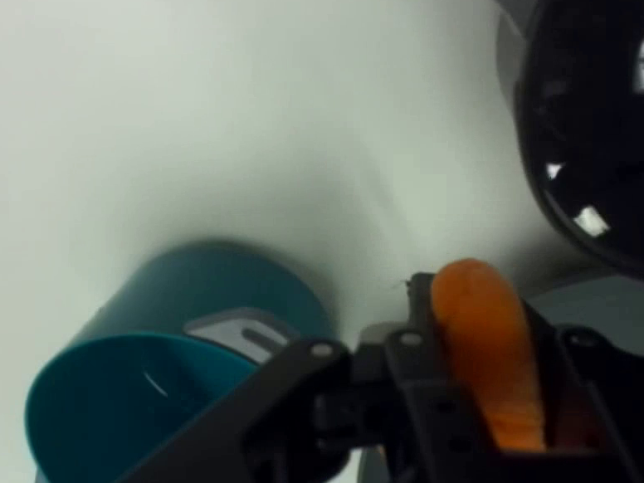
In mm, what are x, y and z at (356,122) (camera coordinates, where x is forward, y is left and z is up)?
(254, -15, 50)

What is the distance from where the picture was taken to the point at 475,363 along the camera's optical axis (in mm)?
140

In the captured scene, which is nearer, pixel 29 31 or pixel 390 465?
pixel 390 465

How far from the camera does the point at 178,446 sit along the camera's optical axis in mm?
96

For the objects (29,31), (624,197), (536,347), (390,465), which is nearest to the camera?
(390,465)

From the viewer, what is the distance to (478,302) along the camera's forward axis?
15.1cm

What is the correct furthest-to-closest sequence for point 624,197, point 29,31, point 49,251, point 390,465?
point 49,251 → point 29,31 → point 624,197 → point 390,465

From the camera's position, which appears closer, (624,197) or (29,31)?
(624,197)

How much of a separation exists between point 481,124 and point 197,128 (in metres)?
0.120

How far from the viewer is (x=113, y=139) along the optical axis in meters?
0.270

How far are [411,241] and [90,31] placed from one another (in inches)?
6.33

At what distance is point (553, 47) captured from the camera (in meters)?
0.149

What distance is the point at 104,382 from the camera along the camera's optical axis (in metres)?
0.283

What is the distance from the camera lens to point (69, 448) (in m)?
0.258

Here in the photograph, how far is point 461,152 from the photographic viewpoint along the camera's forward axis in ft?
0.835

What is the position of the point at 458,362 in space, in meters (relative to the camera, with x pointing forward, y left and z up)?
(0.142, -0.032, -0.028)

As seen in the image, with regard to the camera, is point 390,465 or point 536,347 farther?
point 536,347

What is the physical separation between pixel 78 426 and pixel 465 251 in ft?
0.608

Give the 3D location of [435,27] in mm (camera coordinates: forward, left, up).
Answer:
(232, -44, 82)

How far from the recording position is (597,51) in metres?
0.146

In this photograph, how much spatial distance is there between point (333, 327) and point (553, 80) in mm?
181

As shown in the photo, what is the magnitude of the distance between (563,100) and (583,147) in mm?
14

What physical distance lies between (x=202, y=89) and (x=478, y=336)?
165 mm
